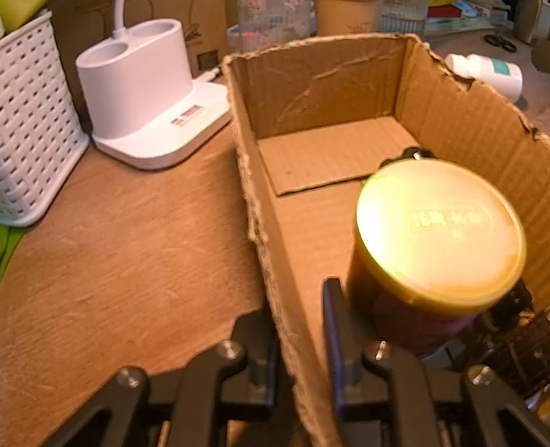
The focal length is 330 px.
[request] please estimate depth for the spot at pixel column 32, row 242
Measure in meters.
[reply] 0.17 meters.
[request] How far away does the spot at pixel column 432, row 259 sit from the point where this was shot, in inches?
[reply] 3 inches.
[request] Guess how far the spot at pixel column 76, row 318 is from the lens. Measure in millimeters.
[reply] 138 millimeters.
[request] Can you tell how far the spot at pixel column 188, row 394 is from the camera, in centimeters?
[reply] 7 centimeters.
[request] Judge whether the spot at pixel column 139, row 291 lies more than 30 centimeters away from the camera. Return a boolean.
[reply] False
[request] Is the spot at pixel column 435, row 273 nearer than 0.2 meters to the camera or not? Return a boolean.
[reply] True
